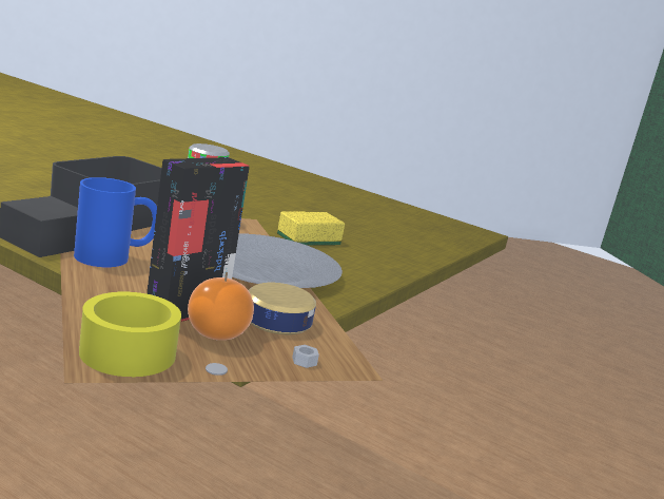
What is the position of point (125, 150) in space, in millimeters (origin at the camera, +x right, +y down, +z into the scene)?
(-456, -219, 1606)

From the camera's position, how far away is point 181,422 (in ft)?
7.226

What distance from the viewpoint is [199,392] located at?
238.3 centimetres

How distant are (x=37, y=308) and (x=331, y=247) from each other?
189.1 centimetres

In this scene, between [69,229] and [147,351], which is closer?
[147,351]

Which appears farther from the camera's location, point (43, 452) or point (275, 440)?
point (275, 440)

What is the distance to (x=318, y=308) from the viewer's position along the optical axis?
3.138 feet

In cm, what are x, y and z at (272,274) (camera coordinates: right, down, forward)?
(-8.5, 3.6, 103.1)

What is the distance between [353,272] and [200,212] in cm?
36.9

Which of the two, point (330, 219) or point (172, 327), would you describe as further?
point (330, 219)

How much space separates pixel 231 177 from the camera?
2.699 ft

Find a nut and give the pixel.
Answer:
(305,356)

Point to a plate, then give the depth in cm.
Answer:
(282, 263), 108.6 cm

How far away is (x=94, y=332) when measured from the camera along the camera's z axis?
2.282 ft

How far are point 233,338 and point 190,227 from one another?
0.132m

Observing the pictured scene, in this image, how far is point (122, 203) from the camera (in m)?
0.934

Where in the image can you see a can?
(281, 308)

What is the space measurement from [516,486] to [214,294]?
1729 mm

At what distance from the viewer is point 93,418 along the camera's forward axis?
7.011 feet

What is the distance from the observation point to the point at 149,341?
0.699 metres
